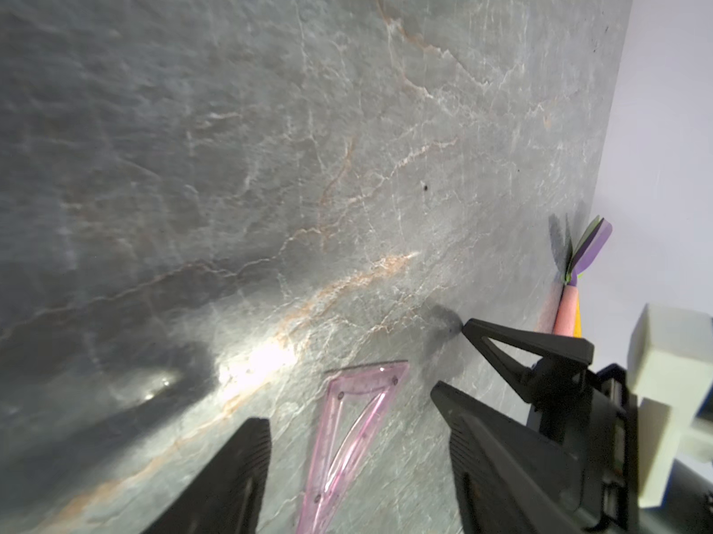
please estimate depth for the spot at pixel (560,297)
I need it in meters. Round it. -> 0.47 m or so.
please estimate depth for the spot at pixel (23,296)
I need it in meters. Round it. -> 0.07 m or so.
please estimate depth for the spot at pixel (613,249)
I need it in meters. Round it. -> 0.52 m or so.
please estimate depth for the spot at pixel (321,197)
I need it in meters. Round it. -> 0.12 m or so.
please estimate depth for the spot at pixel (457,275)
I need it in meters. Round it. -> 0.21 m or so.
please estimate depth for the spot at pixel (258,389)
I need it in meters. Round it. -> 0.12 m or so.
